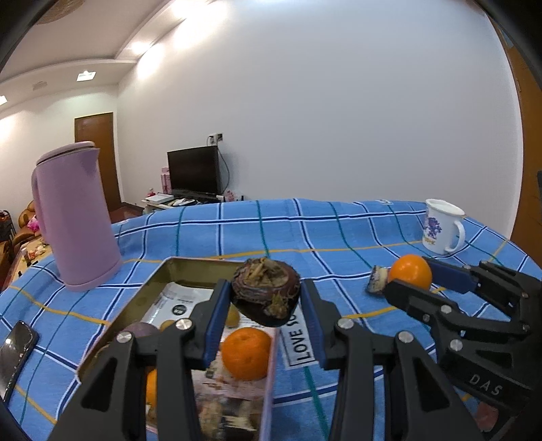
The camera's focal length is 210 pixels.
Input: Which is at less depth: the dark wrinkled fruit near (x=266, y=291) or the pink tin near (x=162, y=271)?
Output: That's the dark wrinkled fruit.
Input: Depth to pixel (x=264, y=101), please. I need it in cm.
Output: Depth: 137.0 cm.
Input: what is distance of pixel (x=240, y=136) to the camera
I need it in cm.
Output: Looks like 159.2 cm.
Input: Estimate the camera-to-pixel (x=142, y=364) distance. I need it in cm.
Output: 6.0 cm from the camera.
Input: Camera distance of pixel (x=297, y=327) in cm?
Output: It's 20.2 cm away.
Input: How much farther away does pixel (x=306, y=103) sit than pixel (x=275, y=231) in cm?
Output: 84.0 cm.
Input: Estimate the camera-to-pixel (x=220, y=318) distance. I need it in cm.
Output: I'd estimate 9.2 cm.
